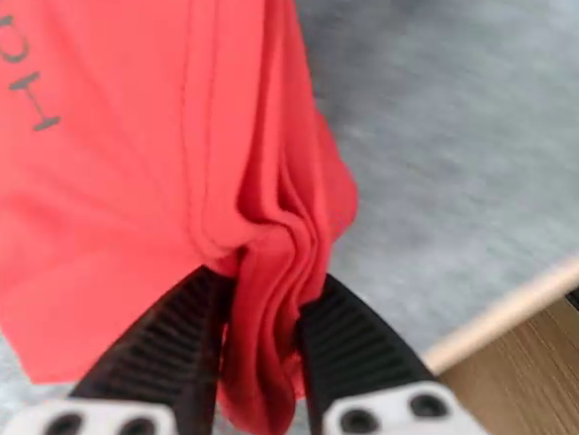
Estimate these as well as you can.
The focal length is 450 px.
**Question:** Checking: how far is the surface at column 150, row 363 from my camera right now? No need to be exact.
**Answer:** 9 centimetres

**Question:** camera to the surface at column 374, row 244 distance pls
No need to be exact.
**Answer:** 18 centimetres

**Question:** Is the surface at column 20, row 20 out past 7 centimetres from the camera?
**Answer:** yep

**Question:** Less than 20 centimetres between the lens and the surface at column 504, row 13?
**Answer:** yep

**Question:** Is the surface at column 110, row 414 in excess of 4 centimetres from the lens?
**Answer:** yep

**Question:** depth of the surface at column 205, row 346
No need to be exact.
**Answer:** 10 centimetres

